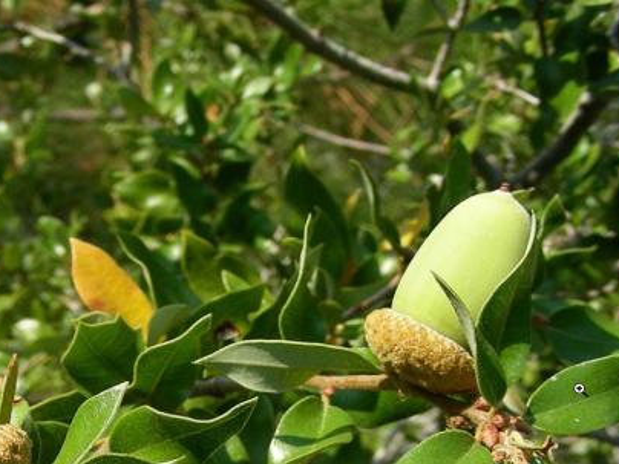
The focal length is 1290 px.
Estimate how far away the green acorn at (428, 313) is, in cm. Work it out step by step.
Edges: (502, 189), (425, 390)
Actual size: about 3.5 cm
Size in pixels = sqrt((502 - 425)^2 + (390 - 189)^2) = 215 px
Depth = focal length * actual size / size in pixels = 1290 * 3.5 / 215 = 21.0 cm
